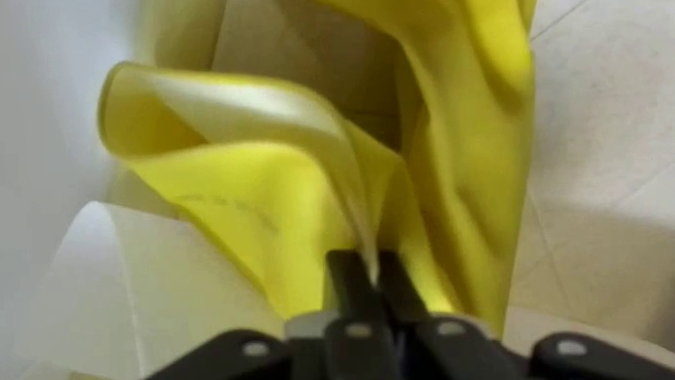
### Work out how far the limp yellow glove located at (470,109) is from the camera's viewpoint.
About 0.185 meters.

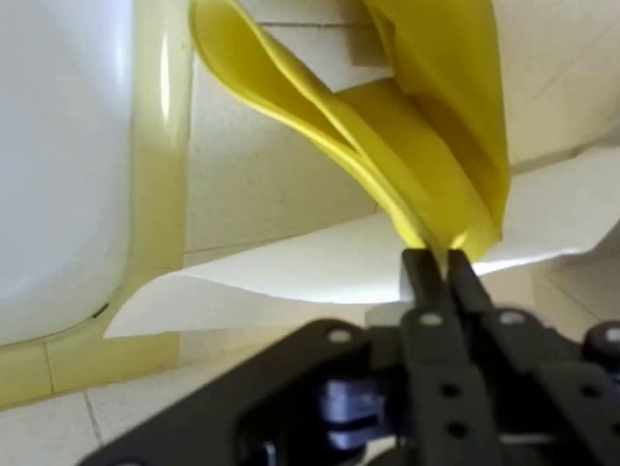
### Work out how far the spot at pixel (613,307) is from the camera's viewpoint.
About 0.458 meters.

